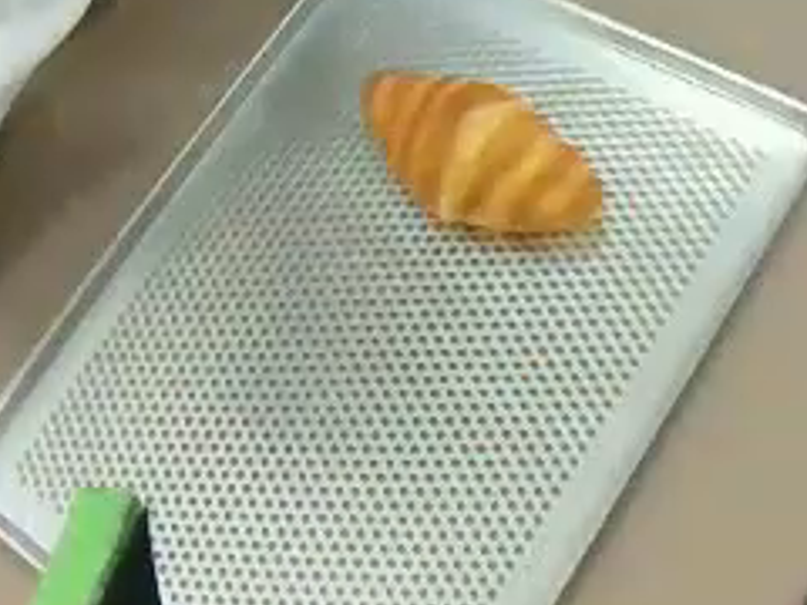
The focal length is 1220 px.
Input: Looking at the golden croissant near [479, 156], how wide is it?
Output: 74 millimeters
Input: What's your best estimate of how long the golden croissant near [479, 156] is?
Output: 120 millimeters
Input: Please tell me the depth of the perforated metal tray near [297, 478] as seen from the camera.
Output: 583 millimeters
